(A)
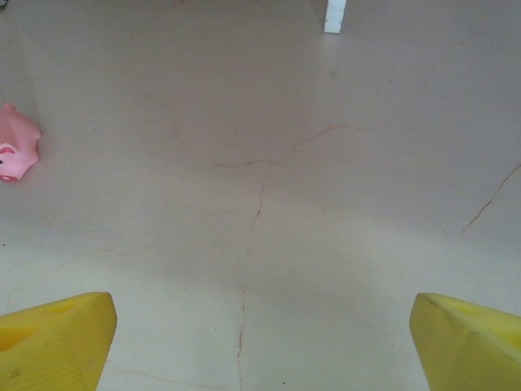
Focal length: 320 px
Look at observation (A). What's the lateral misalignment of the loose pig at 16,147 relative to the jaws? Best guess: 6.3 inches left.
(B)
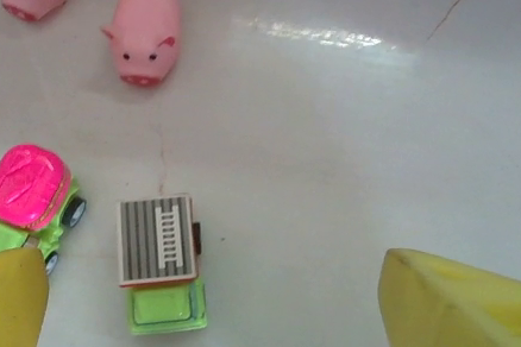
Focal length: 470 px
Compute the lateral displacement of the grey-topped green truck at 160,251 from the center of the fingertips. About 0.7 inches left.
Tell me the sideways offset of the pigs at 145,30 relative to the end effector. Probably 1.1 inches left.
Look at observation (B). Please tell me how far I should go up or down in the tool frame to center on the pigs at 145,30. The pigs at 145,30 are 0.5 inches up.
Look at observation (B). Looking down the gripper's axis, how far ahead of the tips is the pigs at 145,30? Close to 4.7 inches.
